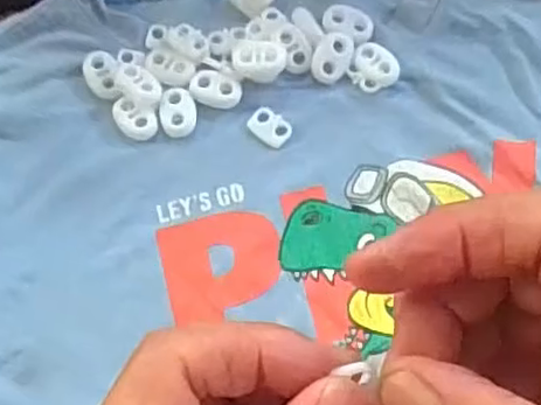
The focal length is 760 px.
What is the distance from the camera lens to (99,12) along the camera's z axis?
0.339 meters

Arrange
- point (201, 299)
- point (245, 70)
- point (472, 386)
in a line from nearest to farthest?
point (472, 386), point (201, 299), point (245, 70)

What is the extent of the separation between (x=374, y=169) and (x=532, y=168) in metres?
0.063

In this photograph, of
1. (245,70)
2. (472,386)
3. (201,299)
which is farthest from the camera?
(245,70)

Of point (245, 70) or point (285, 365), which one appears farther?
point (245, 70)

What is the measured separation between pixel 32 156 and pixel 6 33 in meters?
0.062

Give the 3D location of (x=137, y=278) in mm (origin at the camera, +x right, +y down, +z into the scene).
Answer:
(-52, 29, 295)

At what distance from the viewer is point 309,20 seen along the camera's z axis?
33.2 cm

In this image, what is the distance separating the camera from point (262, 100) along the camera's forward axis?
0.323 m

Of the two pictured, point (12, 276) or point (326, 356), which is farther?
point (12, 276)

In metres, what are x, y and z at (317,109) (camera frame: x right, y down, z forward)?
(0.020, -0.039, 0.321)

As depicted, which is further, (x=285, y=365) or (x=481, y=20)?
(x=481, y=20)

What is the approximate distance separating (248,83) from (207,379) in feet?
0.588

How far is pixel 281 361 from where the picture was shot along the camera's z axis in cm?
17.6

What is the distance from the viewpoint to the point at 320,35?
326mm

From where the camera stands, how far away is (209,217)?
30.5 centimetres

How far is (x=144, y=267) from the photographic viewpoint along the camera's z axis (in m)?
0.297

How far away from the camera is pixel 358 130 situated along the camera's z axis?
316mm

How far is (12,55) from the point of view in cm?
33.8

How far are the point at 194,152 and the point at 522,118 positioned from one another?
5.40 inches

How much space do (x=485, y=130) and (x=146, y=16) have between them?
155mm

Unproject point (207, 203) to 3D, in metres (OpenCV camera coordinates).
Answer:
(-0.025, 0.000, 0.307)

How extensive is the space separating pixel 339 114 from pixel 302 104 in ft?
0.054
